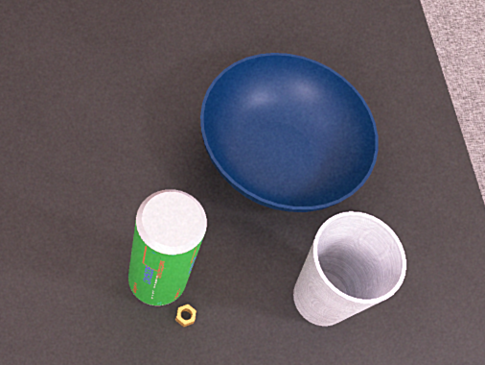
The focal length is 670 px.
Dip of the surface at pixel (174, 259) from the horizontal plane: 90°
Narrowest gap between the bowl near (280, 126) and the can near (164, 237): 7.2 cm
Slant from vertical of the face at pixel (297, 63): 16°
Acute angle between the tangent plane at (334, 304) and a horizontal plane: 84°
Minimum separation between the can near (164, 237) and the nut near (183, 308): 0.8 cm
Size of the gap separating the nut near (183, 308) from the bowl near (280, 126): 11.1 cm
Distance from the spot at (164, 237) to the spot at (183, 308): 13.0 cm
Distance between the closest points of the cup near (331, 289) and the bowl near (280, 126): 3.5 cm
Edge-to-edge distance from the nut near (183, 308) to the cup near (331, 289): 9.4 cm
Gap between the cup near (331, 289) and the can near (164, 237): 9.1 cm
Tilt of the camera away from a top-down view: 30°
